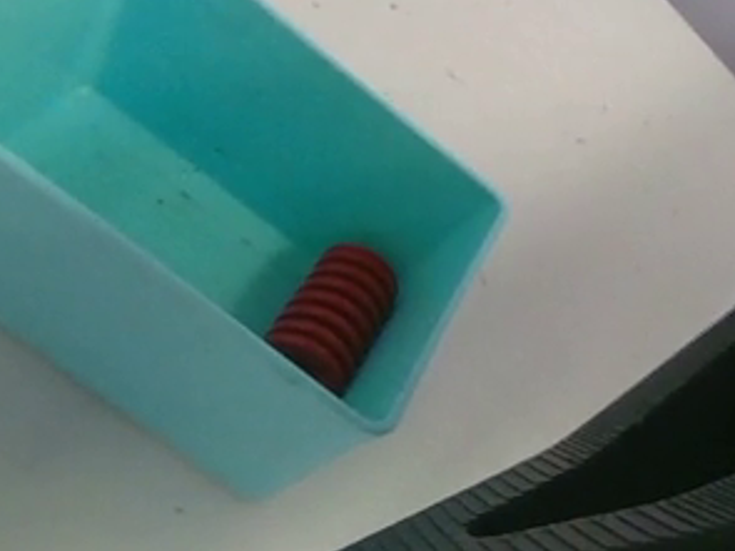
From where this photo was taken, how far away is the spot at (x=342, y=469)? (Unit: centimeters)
31.2
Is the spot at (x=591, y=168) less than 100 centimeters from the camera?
Yes
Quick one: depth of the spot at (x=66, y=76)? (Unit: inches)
12.9
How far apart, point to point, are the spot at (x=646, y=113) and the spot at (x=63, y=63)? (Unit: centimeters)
33.2
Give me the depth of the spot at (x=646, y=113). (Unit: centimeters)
53.6
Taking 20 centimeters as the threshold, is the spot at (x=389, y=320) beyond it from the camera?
Yes
